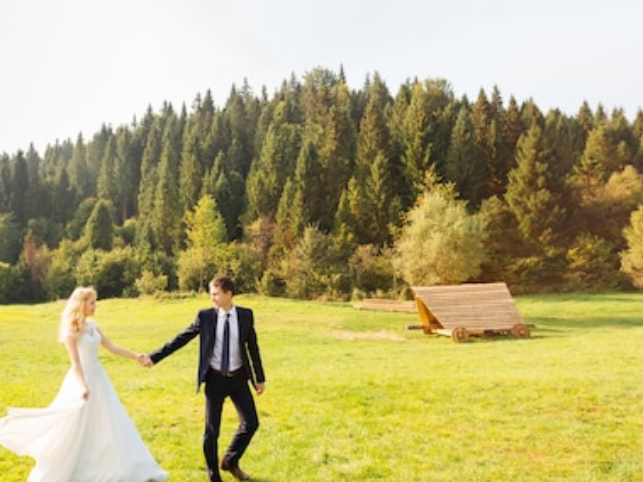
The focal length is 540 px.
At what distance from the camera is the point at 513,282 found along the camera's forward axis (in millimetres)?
60964

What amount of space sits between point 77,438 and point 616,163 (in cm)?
8380

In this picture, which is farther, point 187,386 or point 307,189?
point 307,189

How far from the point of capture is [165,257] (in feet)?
233

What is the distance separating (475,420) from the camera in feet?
38.4

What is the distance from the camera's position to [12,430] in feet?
23.0

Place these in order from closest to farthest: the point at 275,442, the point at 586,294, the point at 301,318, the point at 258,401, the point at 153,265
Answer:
the point at 275,442 → the point at 258,401 → the point at 301,318 → the point at 586,294 → the point at 153,265

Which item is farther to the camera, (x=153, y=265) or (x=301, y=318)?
(x=153, y=265)

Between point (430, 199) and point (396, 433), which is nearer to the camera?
point (396, 433)

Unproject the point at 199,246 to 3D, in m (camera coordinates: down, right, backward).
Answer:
(0.70, -14.61, -62.76)

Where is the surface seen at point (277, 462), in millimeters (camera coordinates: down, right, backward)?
(3652, -764, -9056)

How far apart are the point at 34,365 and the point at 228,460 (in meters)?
15.5

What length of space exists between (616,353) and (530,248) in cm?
4744

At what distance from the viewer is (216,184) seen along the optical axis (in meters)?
77.2

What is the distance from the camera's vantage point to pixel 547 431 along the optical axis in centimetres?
1097

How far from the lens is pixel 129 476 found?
279 inches

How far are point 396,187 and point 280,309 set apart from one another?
3130 cm

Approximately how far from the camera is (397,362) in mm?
20012

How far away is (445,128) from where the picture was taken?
241 feet

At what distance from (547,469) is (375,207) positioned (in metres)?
57.1

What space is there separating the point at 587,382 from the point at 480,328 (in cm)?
1373

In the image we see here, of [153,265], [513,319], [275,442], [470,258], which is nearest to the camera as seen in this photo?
[275,442]

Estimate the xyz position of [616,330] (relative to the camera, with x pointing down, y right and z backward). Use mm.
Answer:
(4559, 15084, -30769)
